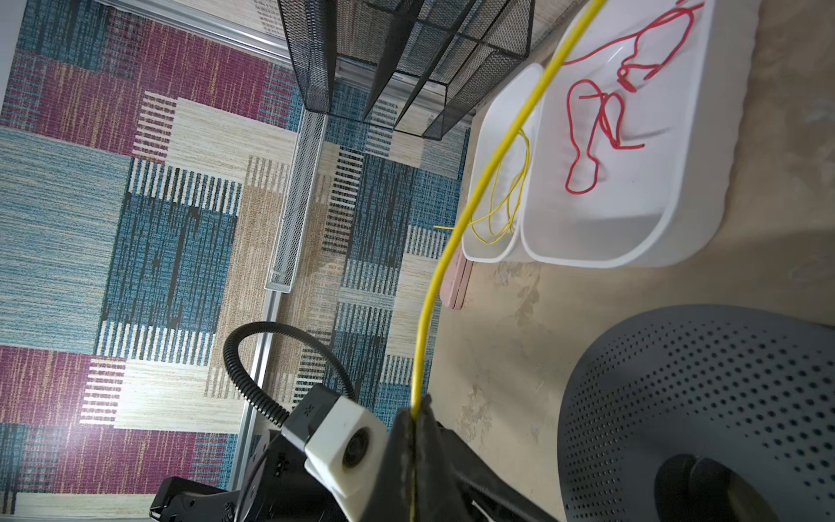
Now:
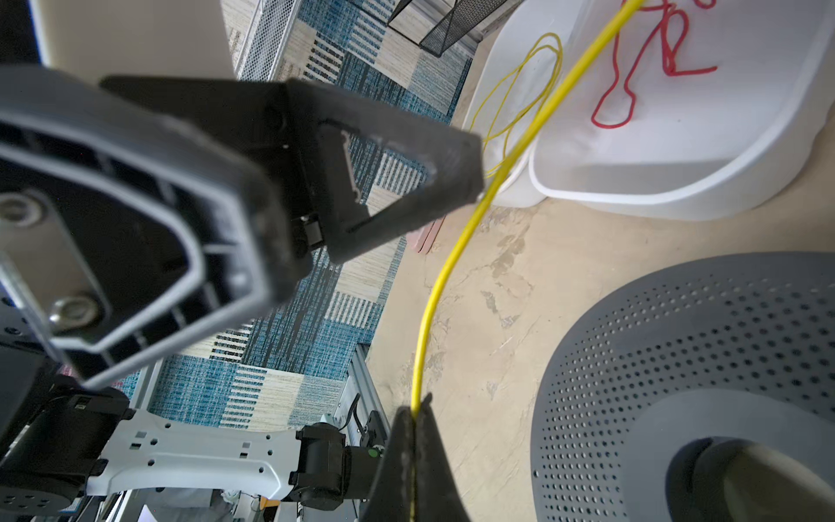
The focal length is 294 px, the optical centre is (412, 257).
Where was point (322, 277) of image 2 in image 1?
[373, 344]
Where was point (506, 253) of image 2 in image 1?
[526, 303]
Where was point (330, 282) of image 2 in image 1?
[380, 347]
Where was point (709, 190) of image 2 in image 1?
[640, 255]
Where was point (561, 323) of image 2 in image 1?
hidden
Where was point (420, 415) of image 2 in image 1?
on the gripper
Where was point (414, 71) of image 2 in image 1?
[422, 152]
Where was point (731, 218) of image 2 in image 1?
[685, 260]
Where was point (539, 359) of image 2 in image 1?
hidden
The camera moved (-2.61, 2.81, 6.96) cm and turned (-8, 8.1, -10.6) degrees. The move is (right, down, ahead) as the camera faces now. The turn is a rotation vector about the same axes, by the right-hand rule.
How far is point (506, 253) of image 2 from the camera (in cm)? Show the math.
In image 1: (526, 303)
Lens distortion: small
Corrected for the turn = (526, 303) rotated by (8, -8.1, 10.6) degrees = (473, 276)
Disparity in x = 473 − 506 = -33 px
Pixels from centre = 473 − 412 = 61 px
Depth = (focal length × move right − pixels from centre × move ahead) ÷ disparity = (294 × (-2.61) − 61 × 6.96) ÷ (-33) = (-767.34 − 424.56) ÷ (-33) = -1191.9 ÷ (-33) = 36.1 cm
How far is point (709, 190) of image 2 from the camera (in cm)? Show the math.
In image 1: (640, 255)
Lens distortion: small
Corrected for the turn = (640, 255) rotated by (8, -8.1, 10.6) degrees = (580, 251)
Disparity in x = 580 − 709 = -129 px
Pixels from centre = 580 − 412 = 168 px
Depth = (focal length × move right − pixels from centre × move ahead) ÷ disparity = (294 × (-2.61) − 168 × 6.96) ÷ (-129) = (-767.34 − 1169.28) ÷ (-129) = -1936.62 ÷ (-129) = 15.0 cm
